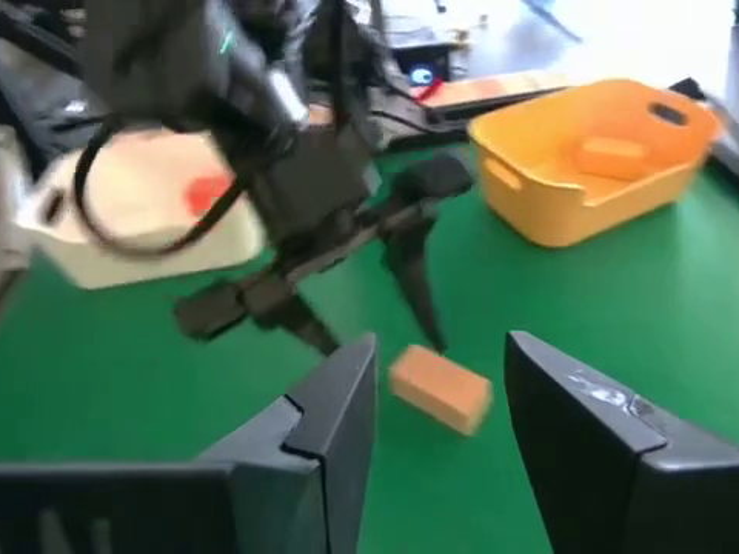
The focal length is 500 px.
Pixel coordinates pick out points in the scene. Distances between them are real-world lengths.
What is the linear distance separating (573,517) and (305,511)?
0.136 feet

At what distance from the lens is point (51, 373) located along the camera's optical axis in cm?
41.5

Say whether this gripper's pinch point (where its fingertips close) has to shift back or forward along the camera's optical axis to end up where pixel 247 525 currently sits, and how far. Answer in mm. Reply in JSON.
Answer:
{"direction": "back", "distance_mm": 67}

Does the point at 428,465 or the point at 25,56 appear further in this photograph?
the point at 25,56

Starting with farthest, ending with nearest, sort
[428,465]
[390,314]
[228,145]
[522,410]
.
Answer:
[390,314], [428,465], [228,145], [522,410]

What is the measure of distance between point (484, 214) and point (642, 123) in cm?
18.6

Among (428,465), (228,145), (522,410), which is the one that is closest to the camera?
(522,410)

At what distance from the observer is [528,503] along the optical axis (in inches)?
11.12

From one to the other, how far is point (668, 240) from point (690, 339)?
11.3cm

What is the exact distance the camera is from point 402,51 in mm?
1807

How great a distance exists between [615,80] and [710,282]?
0.232 m

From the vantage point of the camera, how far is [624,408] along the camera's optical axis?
0.068 meters

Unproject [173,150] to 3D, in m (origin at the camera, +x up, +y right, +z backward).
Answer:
(0.130, -0.199, -0.522)

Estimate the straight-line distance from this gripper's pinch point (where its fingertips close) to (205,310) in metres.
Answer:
0.177

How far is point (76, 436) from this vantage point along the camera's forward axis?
1.201 ft

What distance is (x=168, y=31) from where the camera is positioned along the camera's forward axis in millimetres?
203

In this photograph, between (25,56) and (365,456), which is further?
(25,56)

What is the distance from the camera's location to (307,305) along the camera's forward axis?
0.268 m

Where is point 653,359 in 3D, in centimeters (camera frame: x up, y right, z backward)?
(-5.8, 20.0, -33.7)

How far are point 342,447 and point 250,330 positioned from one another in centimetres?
35.8

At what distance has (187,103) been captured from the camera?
20.9cm

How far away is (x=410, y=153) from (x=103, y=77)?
41.8 centimetres

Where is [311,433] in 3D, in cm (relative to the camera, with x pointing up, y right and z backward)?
(-2.0, -0.7, -6.5)

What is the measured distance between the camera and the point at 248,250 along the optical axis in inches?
18.71

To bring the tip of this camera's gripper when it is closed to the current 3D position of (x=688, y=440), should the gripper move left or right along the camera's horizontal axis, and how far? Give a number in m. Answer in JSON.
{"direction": "right", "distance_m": 0.021}

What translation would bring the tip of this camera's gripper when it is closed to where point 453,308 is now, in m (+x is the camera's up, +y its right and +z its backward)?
(-0.008, 0.050, -0.292)

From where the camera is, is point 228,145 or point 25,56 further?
point 25,56
